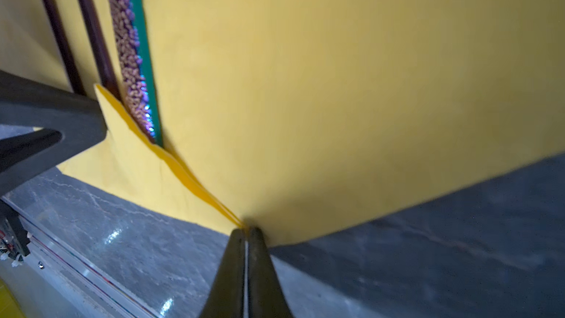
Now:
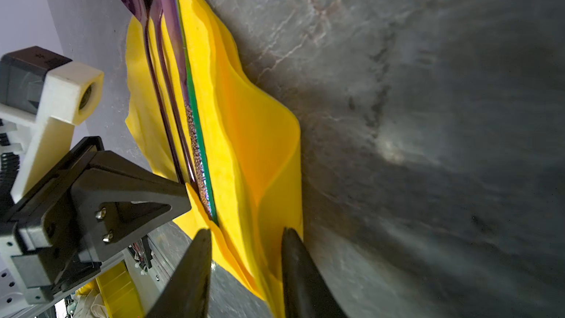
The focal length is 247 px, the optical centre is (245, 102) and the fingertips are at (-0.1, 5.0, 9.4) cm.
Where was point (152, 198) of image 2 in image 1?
[17, 118]
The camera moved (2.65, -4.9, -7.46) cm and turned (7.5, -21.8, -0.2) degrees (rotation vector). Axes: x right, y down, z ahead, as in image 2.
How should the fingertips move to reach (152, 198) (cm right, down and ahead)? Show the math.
Match in image 1: (17, 118)
Lens distortion: small, but non-square pixels can throw off triangulation
Depth by eye ≈ 18.3 cm
Right of the camera ≈ -6.9 cm
Down from the camera ≈ 6.7 cm
Offset = (right, down, depth) - fingertips = (-6.9, 6.7, 18.3) - (-0.1, 5.0, 9.4) = (-6.8, 1.7, 8.9) cm
Between the fingers? no
